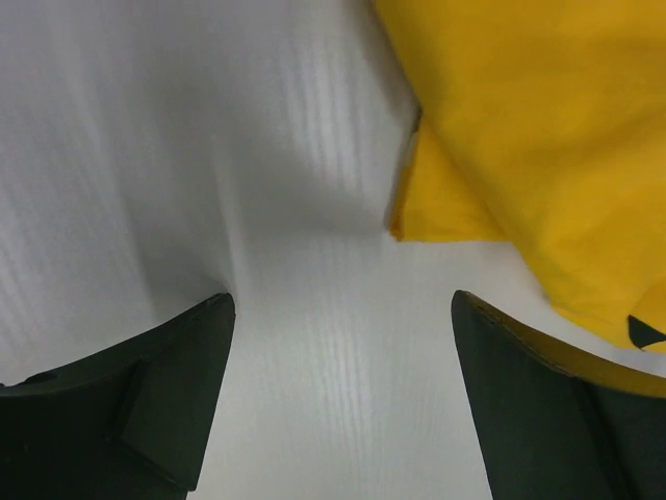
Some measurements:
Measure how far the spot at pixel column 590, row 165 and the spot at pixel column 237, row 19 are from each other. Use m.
Looks like 0.127 m.
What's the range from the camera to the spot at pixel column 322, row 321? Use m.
Somewhere near 0.169 m.
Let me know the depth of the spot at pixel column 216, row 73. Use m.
Approximately 0.113 m.
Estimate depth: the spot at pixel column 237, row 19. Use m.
Maybe 0.109 m.
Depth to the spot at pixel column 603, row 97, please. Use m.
0.139 m from the camera.
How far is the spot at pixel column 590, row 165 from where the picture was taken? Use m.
About 0.144 m.
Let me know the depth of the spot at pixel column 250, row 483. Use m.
Estimated at 0.200 m.
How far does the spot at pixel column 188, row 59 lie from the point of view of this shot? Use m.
Somewhere near 0.109 m.
